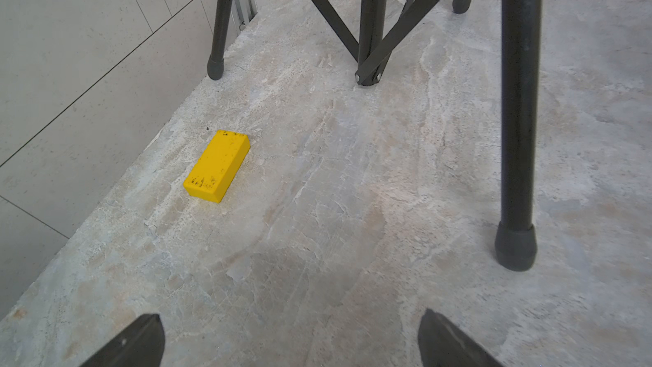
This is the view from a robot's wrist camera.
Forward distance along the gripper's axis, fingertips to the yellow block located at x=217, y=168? About 14 cm
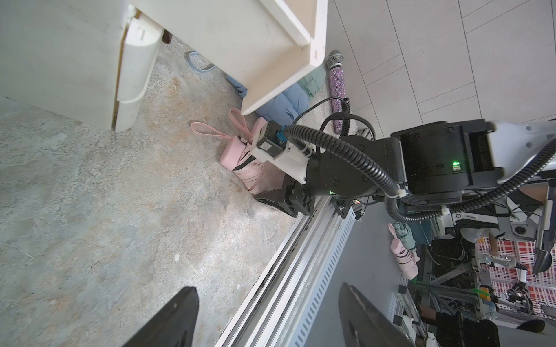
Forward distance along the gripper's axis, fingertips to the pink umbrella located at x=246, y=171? About 24 cm
